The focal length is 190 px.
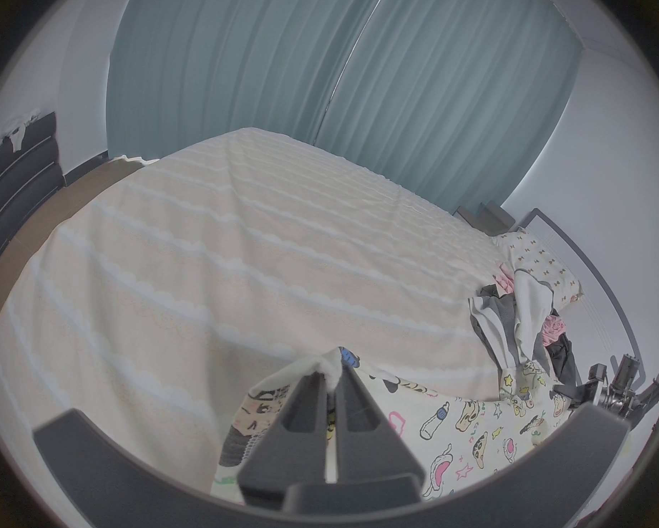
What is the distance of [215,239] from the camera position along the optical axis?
0.741 feet

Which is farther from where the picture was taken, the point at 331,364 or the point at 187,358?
the point at 187,358

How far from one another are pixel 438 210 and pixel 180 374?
45.29 inches

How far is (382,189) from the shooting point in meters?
0.710

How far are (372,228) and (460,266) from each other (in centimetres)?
32.3

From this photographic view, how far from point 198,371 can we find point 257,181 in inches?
14.79

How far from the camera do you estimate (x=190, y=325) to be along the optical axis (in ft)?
0.479

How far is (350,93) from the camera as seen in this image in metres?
0.777

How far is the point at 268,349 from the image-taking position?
16.5 cm

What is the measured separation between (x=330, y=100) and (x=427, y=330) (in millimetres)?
1137

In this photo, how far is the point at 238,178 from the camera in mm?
361

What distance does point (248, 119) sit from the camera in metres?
0.859

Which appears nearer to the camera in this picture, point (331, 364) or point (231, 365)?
point (331, 364)

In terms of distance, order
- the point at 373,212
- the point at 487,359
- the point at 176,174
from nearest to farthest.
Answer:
the point at 487,359, the point at 176,174, the point at 373,212

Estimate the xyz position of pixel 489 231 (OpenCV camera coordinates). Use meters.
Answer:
(1.373, -0.273, 1.268)

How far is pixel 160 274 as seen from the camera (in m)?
0.163

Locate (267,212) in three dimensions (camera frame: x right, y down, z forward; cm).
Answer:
(-10.9, -9.0, 31.2)

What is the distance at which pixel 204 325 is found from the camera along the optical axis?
5.99 inches

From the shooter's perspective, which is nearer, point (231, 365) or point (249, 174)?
point (231, 365)

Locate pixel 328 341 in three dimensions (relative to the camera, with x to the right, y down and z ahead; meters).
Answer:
(-0.001, 0.084, 0.195)

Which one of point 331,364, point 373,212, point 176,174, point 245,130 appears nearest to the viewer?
point 331,364

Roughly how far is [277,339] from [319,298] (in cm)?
7.5

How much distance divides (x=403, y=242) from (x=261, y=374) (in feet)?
1.337
